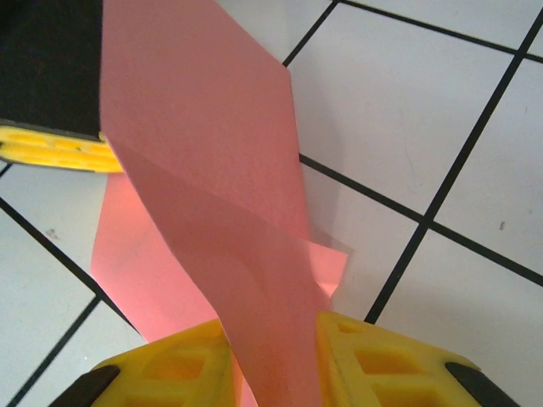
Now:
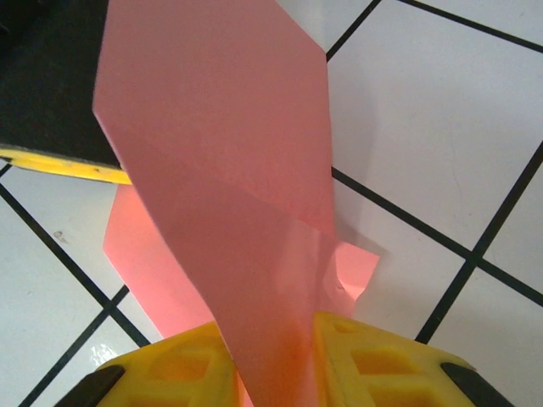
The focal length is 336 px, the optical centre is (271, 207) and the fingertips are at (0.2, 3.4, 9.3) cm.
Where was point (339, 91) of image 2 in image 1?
[301, 89]
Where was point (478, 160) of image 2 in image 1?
[426, 137]
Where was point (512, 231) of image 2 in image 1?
[457, 196]
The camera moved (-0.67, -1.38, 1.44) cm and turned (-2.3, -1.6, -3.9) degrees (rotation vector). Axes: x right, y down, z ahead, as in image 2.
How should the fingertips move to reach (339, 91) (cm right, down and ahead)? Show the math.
Match in image 1: (301, 89)
Lens distortion: small
With the camera's turn undone = (301, 89) rotated by (2.3, 1.6, 3.9) degrees = (320, 76)
Shift in x = 320 - 339 = -19 px
Pixels from centre = 320 - 271 = 49 px
Depth = (focal length * move right - pixels from centre * move ahead) / shift = (336 * (-0.67) - 49 * 1.44) / (-19) = (-225.12 - 70.56) / (-19) = -295.68 / (-19) = 15.6 cm
Right of the camera = (x - centre x) * depth / focal length = (339 - 271) * 15.6 / 336 = 3.2 cm
Down from the camera = (y - centre y) * depth / focal length = (91 - 207) * 15.6 / 336 = -5.4 cm
From the fingertips = (right, down, depth) - fingertips = (3.2, -5.4, 15.6) - (0.2, 3.4, 9.3) = (3.0, -8.8, 6.3) cm
If I closed now, would that point be between the fingertips? no
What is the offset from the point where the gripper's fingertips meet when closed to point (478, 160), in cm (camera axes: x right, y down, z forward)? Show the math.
Match in image 1: (426, 137)
Lens distortion: small
With the camera's turn undone = (426, 137) rotated by (2.3, 1.6, 3.9) degrees = (444, 133)
Shift in x = 444 - 478 = -34 px
Pixels from centre = 444 - 271 = 173 px
Depth = (focal length * move right - pixels from centre * move ahead) / shift = (336 * (-0.67) - 173 * 1.44) / (-34) = (-225.12 - 249.12) / (-34) = -474.24 / (-34) = 13.9 cm
Right of the camera = (x - centre x) * depth / focal length = (478 - 271) * 13.9 / 336 = 8.6 cm
Down from the camera = (y - centre y) * depth / focal length = (160 - 207) * 13.9 / 336 = -1.9 cm
From the fingertips = (right, down, depth) - fingertips = (8.6, -1.9, 13.9) - (0.2, 3.4, 9.3) = (8.4, -5.3, 4.6) cm
If I closed now, would that point be between the fingertips? no
